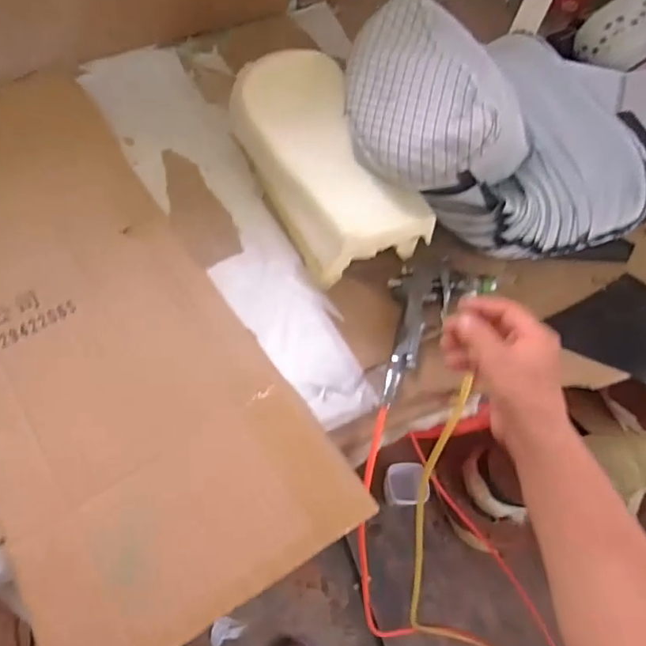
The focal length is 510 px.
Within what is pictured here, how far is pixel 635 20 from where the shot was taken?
883 millimetres

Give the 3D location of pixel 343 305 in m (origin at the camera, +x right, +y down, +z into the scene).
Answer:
(0.021, -0.019, 0.713)

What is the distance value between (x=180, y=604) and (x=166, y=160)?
63.8cm

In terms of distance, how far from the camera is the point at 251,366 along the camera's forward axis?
62.4 centimetres

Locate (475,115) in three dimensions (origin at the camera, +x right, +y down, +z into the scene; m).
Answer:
(0.156, -0.217, 0.596)

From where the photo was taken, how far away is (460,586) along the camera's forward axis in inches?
47.85

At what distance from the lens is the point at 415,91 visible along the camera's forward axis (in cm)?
63.2

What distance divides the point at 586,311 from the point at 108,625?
27.90 inches

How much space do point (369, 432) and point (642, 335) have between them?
373mm

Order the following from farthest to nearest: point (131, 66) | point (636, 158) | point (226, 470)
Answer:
point (131, 66), point (636, 158), point (226, 470)

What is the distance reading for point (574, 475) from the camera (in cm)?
38.5

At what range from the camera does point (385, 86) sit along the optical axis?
0.653 metres

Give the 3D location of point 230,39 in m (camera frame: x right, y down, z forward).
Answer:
(-0.180, -0.508, 0.960)

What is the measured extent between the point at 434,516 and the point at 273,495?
830 mm

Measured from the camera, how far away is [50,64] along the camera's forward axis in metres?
0.863

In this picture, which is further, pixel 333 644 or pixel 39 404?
pixel 333 644

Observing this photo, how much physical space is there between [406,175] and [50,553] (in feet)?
1.902

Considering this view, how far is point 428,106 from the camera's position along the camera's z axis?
61.6cm

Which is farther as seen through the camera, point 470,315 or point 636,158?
point 636,158

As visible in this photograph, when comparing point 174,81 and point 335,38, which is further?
point 335,38

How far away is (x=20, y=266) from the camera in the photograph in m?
0.658

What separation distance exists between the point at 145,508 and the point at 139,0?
32.09 inches

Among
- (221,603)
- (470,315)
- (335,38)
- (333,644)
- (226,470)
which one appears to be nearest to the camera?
(470,315)
